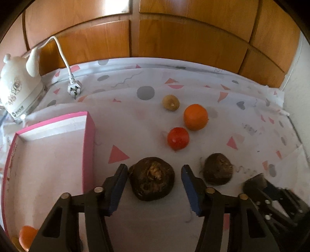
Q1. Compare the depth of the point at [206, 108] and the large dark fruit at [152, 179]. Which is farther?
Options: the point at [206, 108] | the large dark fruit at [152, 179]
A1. the point at [206, 108]

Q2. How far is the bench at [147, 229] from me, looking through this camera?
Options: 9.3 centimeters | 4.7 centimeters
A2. 9.3 centimeters

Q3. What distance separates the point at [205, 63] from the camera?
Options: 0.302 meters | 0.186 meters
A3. 0.302 meters

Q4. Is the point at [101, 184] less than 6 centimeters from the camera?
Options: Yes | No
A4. No

